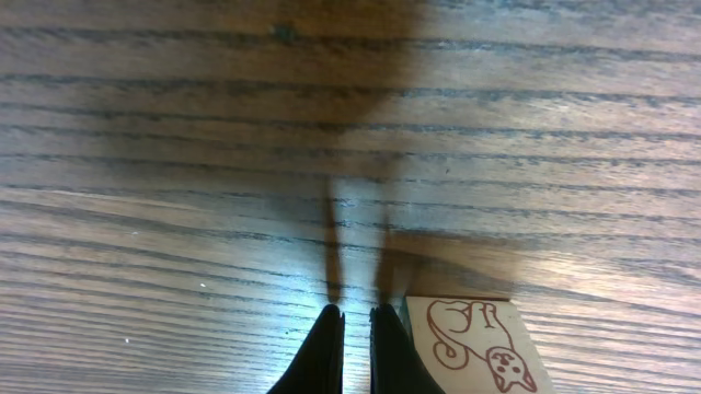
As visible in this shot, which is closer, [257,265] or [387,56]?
[387,56]

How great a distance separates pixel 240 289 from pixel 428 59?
7.3cm

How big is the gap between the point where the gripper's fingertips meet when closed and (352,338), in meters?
0.016

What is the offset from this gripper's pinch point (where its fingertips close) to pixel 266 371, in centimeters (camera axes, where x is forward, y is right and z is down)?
(2.3, -2.8, 2.4)

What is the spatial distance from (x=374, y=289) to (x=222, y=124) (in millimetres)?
56

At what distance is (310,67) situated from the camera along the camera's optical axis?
0.062m

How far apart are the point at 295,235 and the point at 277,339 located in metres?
0.043

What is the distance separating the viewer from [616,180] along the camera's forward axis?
0.076m

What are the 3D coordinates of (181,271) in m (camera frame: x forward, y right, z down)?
(0.091, -0.044, 0.019)

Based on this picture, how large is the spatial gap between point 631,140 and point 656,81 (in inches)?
0.46

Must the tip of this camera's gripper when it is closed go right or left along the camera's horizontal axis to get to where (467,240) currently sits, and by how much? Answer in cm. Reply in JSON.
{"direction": "right", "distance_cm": 2.9}

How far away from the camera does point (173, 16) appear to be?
0.057 m

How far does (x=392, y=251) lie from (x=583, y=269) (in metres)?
0.051

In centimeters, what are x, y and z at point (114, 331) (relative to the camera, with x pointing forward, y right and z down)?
(10.5, -7.1, 4.0)

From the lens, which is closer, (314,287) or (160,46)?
(160,46)

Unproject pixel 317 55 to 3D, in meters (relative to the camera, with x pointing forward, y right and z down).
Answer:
(0.061, -0.006, -0.025)

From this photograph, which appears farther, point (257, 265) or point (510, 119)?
point (257, 265)

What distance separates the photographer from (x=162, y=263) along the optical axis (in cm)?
8.9

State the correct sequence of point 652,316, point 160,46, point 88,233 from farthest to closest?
point 652,316
point 88,233
point 160,46

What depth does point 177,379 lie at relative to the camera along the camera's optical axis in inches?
4.77

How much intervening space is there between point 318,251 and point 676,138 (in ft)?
0.259

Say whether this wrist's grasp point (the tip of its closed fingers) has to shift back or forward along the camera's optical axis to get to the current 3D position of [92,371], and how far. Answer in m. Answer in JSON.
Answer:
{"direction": "forward", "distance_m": 0.022}

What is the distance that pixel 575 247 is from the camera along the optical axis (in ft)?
0.286

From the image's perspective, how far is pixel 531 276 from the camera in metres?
0.093

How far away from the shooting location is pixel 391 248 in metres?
0.087

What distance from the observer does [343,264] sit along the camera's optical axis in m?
0.090

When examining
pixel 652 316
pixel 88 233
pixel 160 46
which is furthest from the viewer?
pixel 652 316
